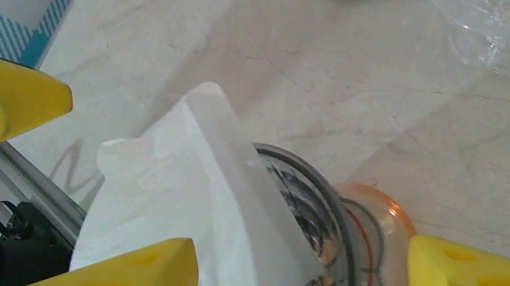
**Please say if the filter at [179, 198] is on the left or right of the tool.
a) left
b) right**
a

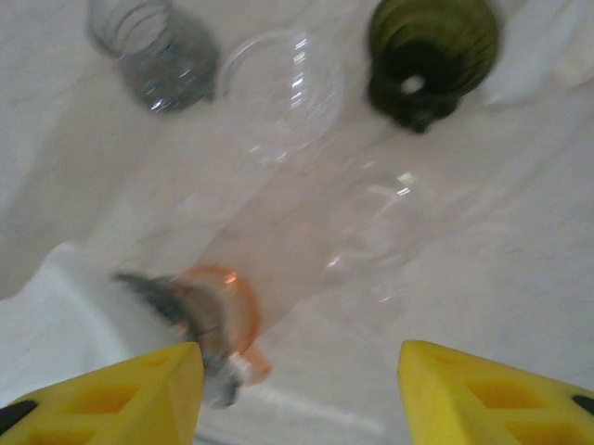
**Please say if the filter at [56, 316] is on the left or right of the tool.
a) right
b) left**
b

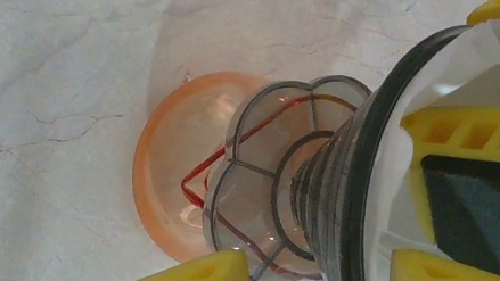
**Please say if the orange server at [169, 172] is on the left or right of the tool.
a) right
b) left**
b

